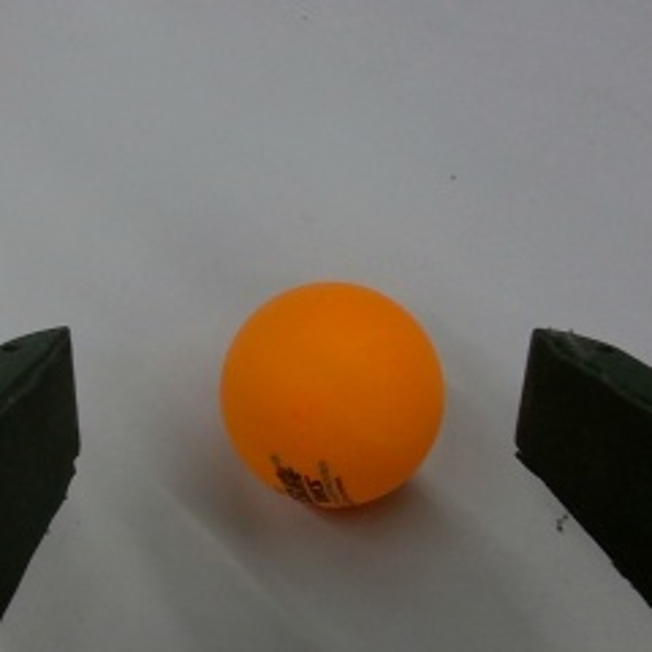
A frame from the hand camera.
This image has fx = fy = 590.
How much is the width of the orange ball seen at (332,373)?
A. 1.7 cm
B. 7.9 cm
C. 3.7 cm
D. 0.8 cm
C.
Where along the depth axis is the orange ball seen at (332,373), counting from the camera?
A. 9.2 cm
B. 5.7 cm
A.
